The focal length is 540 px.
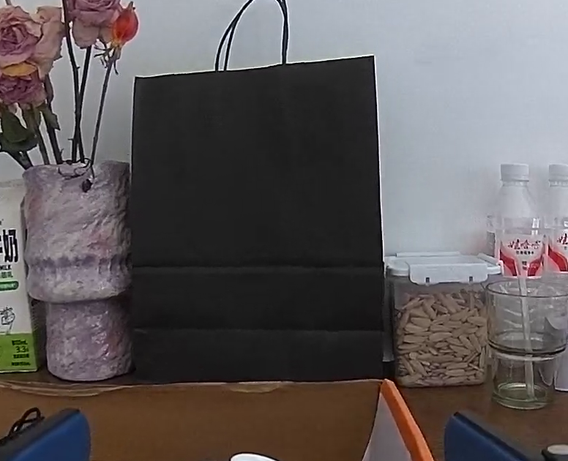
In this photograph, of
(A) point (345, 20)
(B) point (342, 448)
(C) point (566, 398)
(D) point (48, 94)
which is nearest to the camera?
(B) point (342, 448)

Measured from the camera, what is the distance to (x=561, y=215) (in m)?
0.564

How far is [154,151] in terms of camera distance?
55.1 centimetres

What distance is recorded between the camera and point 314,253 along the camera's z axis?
0.526 meters

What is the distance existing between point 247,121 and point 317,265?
16.0 centimetres

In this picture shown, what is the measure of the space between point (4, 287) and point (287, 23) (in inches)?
18.32

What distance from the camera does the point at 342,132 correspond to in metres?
0.514

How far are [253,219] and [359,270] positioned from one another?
0.115 m

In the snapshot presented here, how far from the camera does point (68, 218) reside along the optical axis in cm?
54.8

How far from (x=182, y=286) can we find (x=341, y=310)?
0.162 meters

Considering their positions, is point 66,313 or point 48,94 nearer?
point 48,94

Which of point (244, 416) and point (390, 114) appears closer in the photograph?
point (244, 416)

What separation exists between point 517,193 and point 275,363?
326 mm

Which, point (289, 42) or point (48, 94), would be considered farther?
point (289, 42)

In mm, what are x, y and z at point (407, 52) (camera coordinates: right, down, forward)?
(146, -214, 614)

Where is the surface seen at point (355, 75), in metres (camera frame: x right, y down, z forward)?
(0.068, -0.149, 0.506)

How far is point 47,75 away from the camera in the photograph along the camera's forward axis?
1.614 ft

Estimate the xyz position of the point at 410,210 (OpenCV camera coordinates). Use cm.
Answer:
(14.8, -2.5, 62.5)

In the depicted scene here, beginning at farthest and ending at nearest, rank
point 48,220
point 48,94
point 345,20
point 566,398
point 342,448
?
point 345,20
point 48,220
point 48,94
point 566,398
point 342,448

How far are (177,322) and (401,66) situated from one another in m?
0.387

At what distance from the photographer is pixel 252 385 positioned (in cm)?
35.4

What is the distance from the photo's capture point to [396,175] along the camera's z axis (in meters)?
0.624

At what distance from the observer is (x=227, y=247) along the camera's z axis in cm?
54.2
